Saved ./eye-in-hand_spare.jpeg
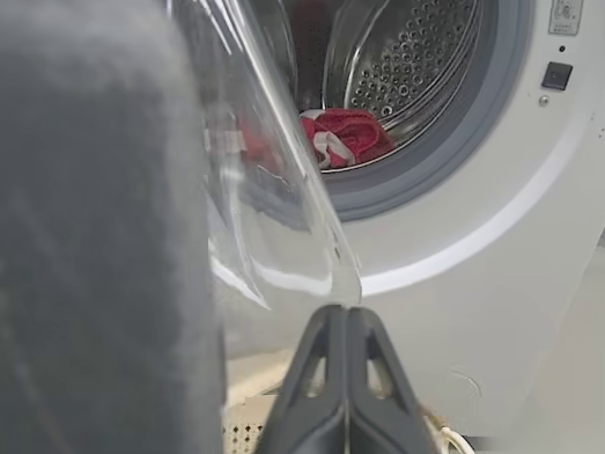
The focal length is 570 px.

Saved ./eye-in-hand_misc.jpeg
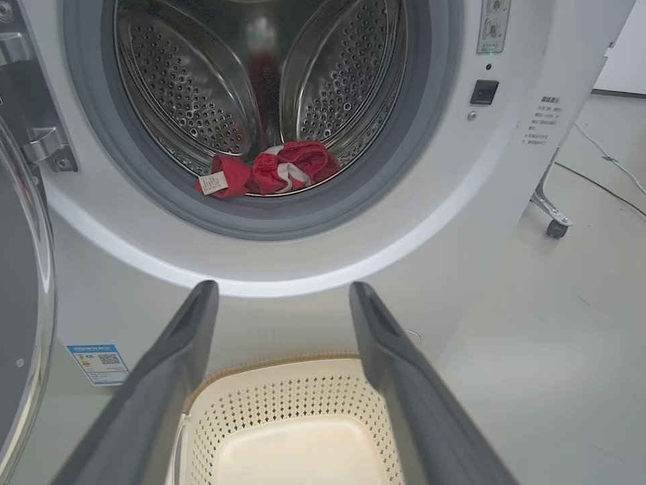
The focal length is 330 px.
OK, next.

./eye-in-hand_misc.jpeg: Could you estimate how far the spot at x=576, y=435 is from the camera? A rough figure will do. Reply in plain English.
The spot at x=576, y=435 is at a depth of 54 centimeters.
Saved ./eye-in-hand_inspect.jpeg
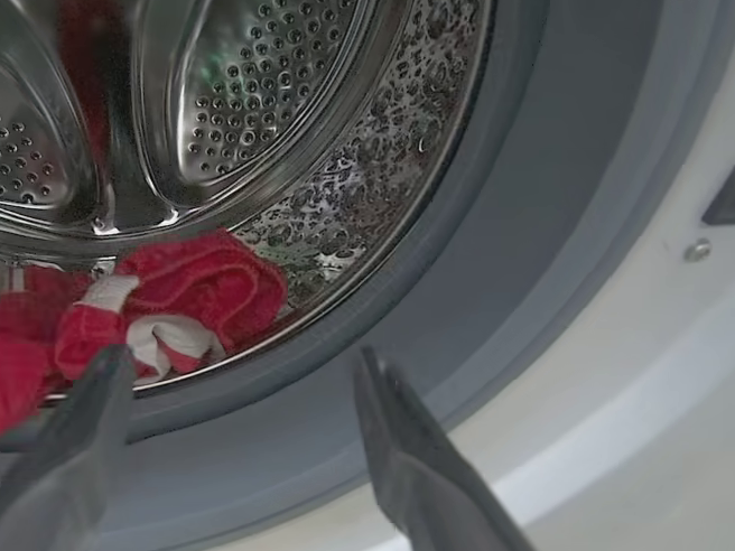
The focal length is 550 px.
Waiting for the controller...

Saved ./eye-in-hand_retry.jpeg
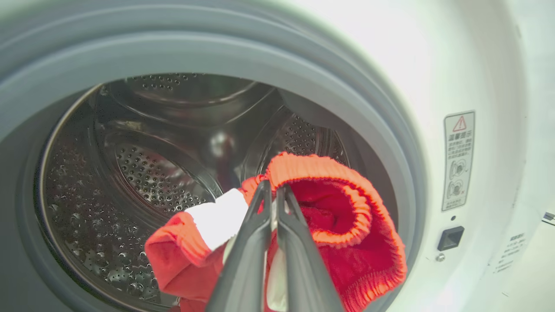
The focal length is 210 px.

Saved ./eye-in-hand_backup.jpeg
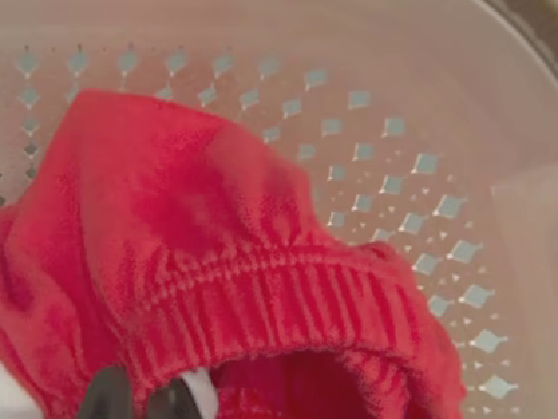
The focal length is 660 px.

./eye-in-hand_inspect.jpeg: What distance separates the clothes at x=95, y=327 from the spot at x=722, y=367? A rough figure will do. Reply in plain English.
The 3D distance between the clothes at x=95, y=327 and the spot at x=722, y=367 comes to 22 centimeters.
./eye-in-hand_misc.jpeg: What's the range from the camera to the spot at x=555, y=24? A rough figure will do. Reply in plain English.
The spot at x=555, y=24 has a depth from the camera of 25 centimeters.
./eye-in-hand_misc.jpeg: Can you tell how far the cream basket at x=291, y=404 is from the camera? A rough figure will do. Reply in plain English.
From where the picture was taken, the cream basket at x=291, y=404 is about 47 centimeters away.
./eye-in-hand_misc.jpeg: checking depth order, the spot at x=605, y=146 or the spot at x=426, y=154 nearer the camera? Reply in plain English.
Of the spot at x=426, y=154 and the spot at x=605, y=146, the one nearer the lens is the spot at x=426, y=154.
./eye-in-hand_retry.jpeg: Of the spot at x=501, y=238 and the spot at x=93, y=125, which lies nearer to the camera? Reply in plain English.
Between the spot at x=501, y=238 and the spot at x=93, y=125, the one closer to the camera is the spot at x=501, y=238.
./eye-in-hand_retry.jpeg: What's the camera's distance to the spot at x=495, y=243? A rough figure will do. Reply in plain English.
In camera coordinates, the spot at x=495, y=243 has a depth of 15 centimeters.
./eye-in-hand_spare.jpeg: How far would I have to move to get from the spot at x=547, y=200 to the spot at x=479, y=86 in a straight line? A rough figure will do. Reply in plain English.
The distance from the spot at x=547, y=200 to the spot at x=479, y=86 is 12 centimeters.
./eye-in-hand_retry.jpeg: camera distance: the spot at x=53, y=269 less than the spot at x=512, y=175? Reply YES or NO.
NO
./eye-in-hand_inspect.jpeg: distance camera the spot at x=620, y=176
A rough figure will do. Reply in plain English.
The spot at x=620, y=176 is at a depth of 13 centimeters.
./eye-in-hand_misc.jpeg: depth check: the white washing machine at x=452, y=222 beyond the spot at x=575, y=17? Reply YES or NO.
YES
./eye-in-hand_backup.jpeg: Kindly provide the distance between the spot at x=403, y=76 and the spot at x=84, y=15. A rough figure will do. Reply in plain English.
A straight line from the spot at x=403, y=76 to the spot at x=84, y=15 would be 7 centimeters long.
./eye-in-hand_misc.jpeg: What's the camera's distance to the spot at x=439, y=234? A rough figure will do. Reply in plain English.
Looking through the camera, the spot at x=439, y=234 is about 38 centimeters away.
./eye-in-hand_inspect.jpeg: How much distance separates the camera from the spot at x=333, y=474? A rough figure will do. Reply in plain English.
The range from the camera to the spot at x=333, y=474 is 19 centimeters.
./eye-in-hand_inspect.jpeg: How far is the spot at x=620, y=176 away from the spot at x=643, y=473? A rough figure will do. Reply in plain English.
The Euclidean distance from the spot at x=620, y=176 to the spot at x=643, y=473 measures 14 centimeters.
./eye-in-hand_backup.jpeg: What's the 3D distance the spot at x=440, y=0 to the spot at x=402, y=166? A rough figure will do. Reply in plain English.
The straight-line distance between the spot at x=440, y=0 and the spot at x=402, y=166 is 4 centimeters.
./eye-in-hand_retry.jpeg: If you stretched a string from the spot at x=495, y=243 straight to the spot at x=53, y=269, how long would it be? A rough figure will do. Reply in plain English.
A straight line from the spot at x=495, y=243 to the spot at x=53, y=269 would be 36 centimeters long.
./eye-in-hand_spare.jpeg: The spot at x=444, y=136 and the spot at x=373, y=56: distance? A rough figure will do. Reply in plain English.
As the crow flies, the spot at x=444, y=136 to the spot at x=373, y=56 is 31 centimeters.
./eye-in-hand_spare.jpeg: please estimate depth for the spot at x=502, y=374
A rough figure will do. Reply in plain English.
The distance between the lens and the spot at x=502, y=374 is 60 centimeters.
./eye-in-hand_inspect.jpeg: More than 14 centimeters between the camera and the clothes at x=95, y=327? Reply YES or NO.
YES
